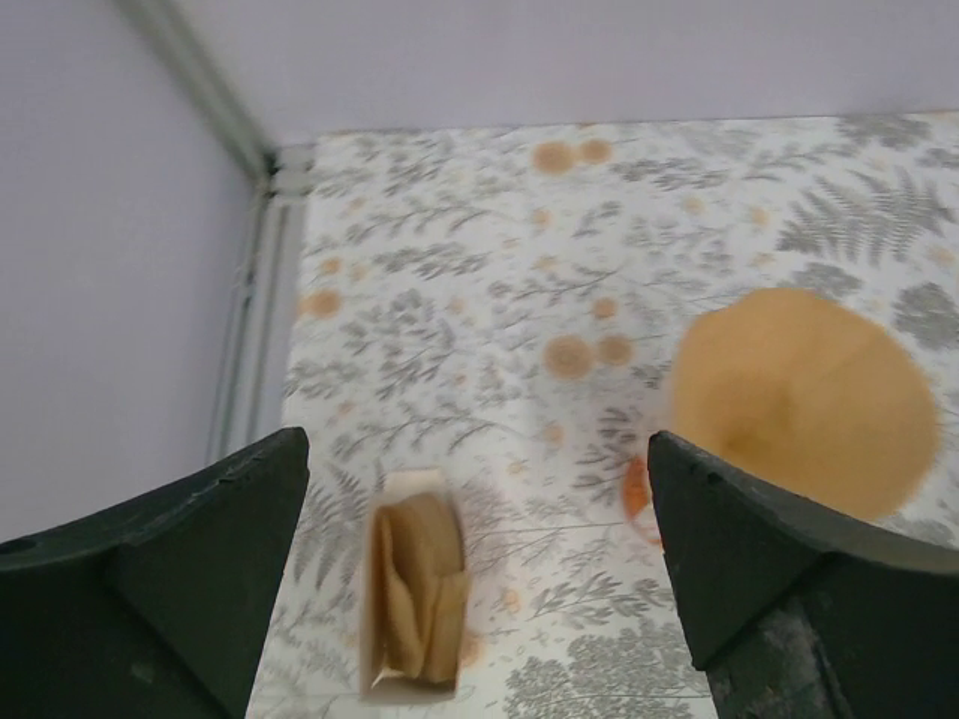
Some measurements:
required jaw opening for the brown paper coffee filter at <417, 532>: 5.3 cm
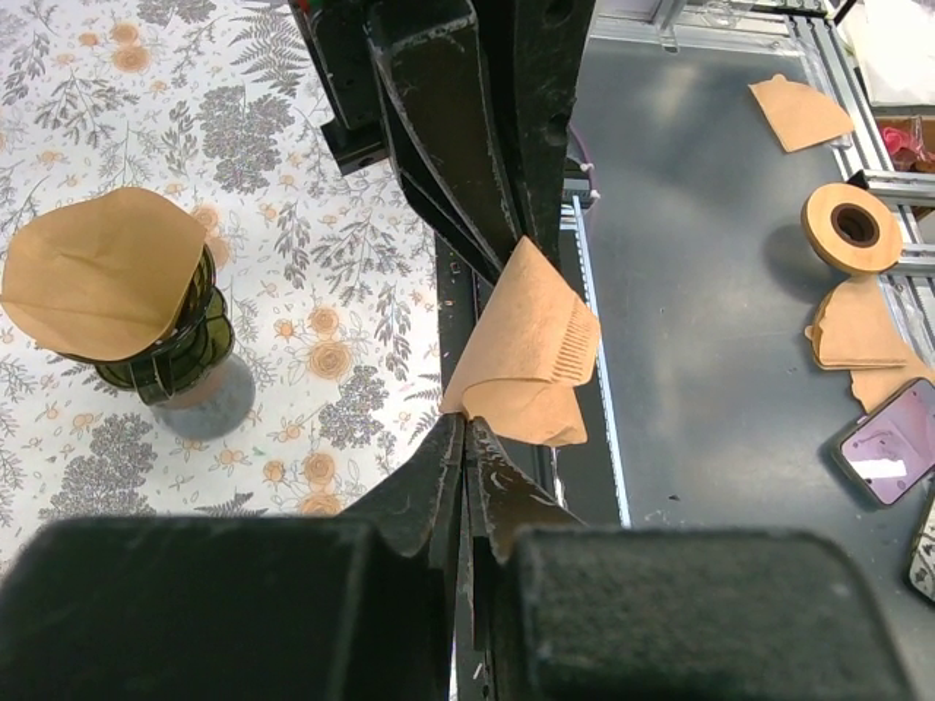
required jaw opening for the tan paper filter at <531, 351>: 3.5 cm
